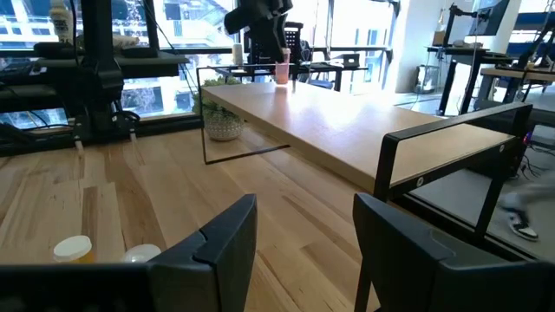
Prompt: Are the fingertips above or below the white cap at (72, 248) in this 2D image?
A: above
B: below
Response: A: above

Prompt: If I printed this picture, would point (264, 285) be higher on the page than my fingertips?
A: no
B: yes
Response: A: no

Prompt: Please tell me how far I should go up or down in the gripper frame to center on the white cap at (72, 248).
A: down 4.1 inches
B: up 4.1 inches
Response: A: down 4.1 inches

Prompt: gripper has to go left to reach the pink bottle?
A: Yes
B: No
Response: A: Yes

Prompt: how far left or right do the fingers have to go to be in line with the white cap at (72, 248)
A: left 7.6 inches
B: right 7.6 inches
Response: A: left 7.6 inches

